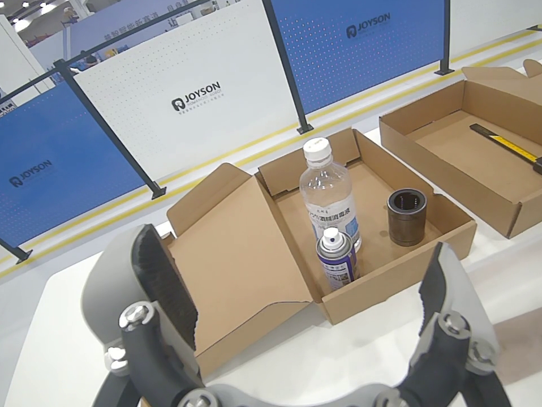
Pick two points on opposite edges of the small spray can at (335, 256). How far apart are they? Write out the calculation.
Actual span ≈ 4.1 cm
Opposite edges: (321, 263), (354, 249)
Apparent span = √((354 − 321)² + (263 − 249)²) = 36 px
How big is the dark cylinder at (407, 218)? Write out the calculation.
Actual span ≈ 8.1 cm
Opposite edges: (407, 188), (407, 245)
Apparent span = 245 − 188 = 57 px
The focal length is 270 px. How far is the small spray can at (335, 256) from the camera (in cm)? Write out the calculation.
Depth = focal length × actual span ÷ apparent span = 270 × 4.1 ÷ 36 = 30.8 cm
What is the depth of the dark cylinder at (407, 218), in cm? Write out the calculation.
Depth = focal length × actual span ÷ apparent span = 270 × 8.1 ÷ 57 = 38.4 cm
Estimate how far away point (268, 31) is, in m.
1.981
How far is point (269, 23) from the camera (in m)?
1.950
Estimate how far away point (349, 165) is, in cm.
56.0
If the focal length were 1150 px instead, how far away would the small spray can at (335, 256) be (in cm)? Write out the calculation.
Depth = focal length × actual span ÷ apparent span = 1150 × 4.1 ÷ 36 = 131.0 cm
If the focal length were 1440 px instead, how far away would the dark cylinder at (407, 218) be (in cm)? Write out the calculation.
Depth = focal length × actual span ÷ apparent span = 1440 × 8.1 ÷ 57 = 204.6 cm
